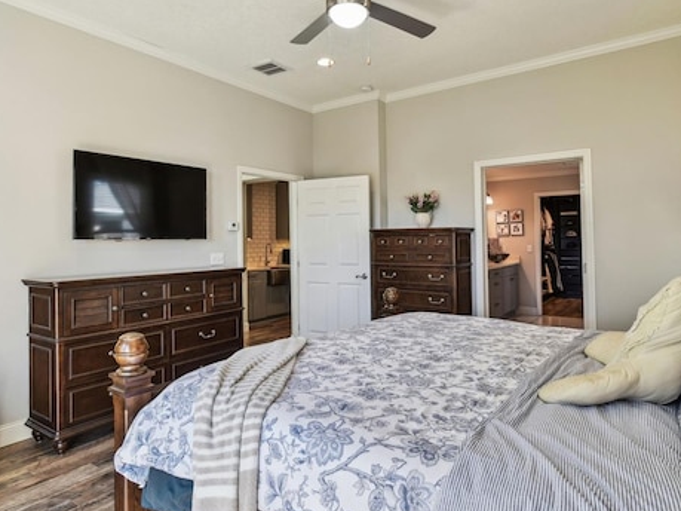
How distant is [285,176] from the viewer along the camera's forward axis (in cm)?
518

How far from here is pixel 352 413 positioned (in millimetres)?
1318

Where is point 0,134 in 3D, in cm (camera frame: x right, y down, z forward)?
(-226, -80, 286)

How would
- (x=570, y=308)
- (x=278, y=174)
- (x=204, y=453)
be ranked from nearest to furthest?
(x=204, y=453) < (x=278, y=174) < (x=570, y=308)

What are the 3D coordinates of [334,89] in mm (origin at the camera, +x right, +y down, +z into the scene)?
(-73, -1840, 4932)

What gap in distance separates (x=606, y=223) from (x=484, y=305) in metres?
1.33

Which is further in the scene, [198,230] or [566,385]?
[198,230]

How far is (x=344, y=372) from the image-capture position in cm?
174

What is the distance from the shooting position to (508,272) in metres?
7.37

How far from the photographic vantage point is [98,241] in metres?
3.40

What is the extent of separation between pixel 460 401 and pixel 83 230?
2985 mm

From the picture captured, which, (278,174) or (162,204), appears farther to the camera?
(278,174)

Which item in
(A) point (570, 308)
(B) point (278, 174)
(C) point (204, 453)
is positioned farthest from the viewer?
(A) point (570, 308)

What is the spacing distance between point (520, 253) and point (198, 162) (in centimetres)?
606

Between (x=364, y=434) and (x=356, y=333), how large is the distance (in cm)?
126

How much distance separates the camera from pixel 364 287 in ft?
16.1

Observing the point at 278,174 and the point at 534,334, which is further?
the point at 278,174

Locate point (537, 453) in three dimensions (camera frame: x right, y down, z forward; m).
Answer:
(0.45, 0.45, 1.04)

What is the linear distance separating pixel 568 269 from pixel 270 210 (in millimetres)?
6125

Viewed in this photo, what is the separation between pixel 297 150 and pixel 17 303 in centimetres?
334

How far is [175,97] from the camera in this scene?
397 cm

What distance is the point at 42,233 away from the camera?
3065mm

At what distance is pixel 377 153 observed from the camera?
5087 mm
